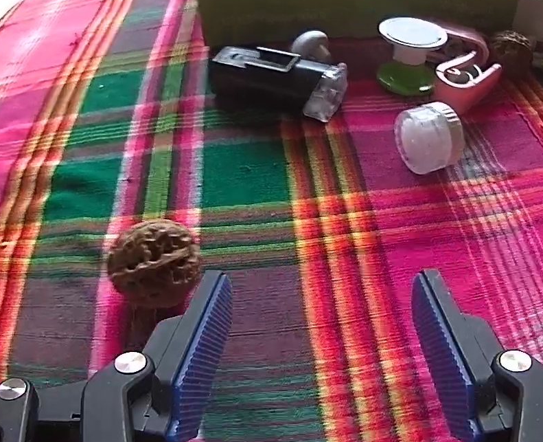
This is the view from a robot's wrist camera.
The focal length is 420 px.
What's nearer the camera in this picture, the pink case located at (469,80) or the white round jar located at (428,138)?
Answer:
The white round jar, I think.
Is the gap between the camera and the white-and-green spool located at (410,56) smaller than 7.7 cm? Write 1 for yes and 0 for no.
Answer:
0
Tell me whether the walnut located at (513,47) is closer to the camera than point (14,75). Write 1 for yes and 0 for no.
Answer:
1
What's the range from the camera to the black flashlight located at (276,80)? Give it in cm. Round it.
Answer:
19 cm, roughly.
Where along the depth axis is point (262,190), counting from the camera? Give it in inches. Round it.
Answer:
The camera is 7 in from point (262,190).
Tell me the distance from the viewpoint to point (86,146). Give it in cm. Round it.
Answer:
20 cm or so.
